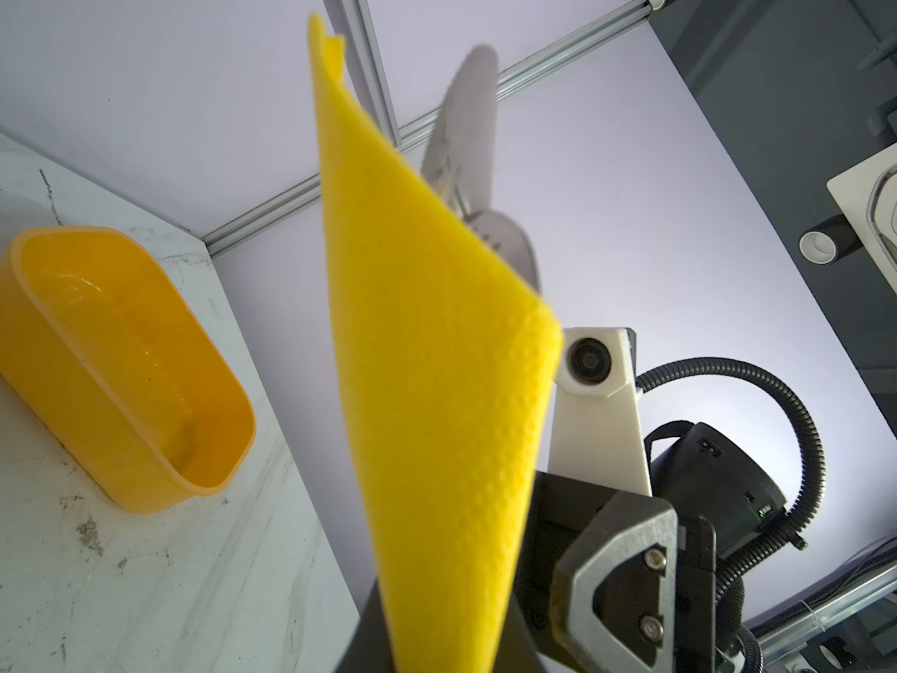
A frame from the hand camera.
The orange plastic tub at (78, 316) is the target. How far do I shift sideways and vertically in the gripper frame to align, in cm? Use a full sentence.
It's 34.4 cm to the left and 6.2 cm down in the gripper's frame.
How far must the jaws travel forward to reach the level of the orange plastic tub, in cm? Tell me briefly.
Approx. 27.1 cm.
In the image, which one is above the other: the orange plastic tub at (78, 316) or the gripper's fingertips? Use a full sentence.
The orange plastic tub at (78, 316) appears above the gripper's fingertips in the image.
